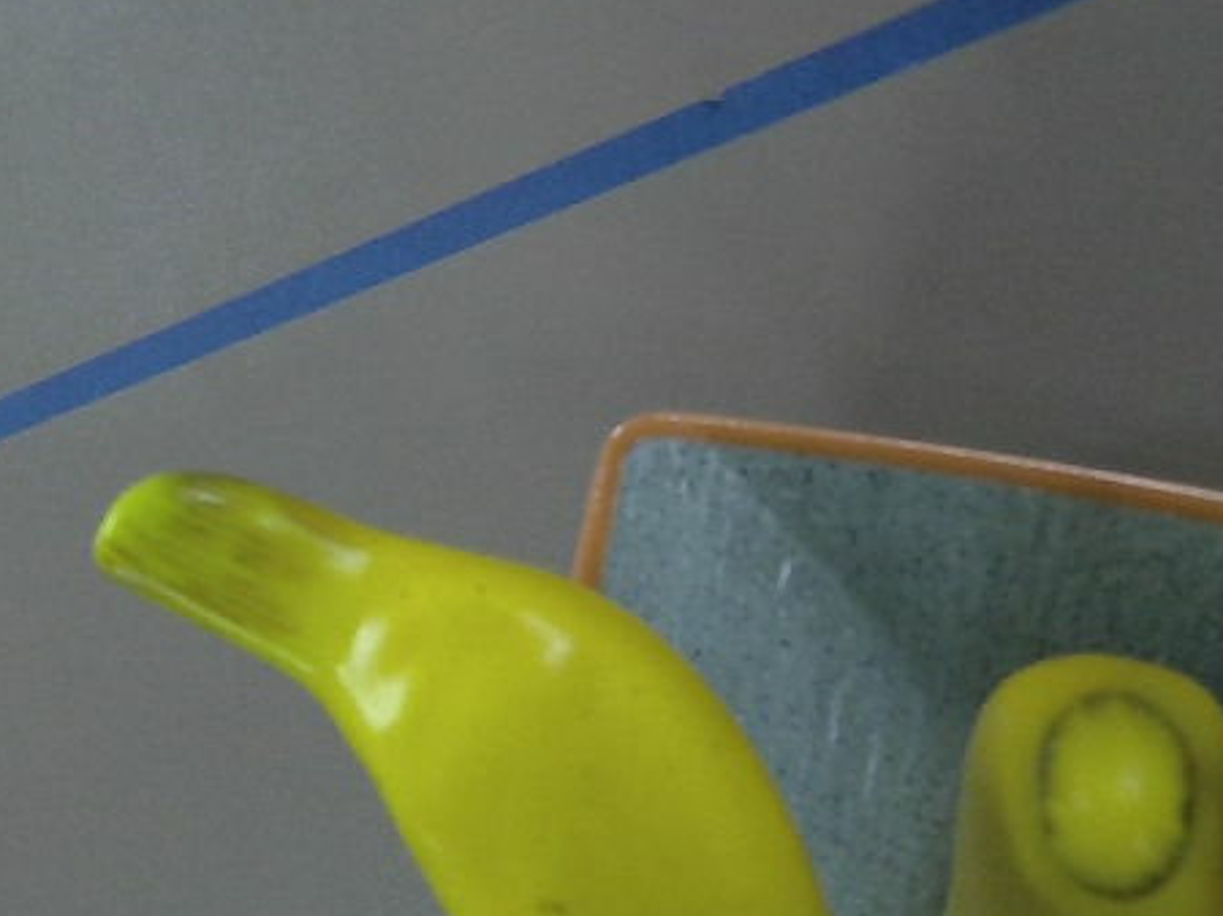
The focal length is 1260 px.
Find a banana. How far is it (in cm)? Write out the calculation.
Position in the image: (599, 830)
Endpoints: (414, 852), (669, 648)
Apparent size = √((669 - 414)² + (852 - 648)²) = 327 px
Real size ≈ 3.5 cm
Distance from the camera = focal length · real size / apparent size = 1260 · 3.5 / 327 = 13.5 cm
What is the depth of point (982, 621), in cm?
18.4
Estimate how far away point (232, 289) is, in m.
0.297
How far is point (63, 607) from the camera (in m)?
0.320
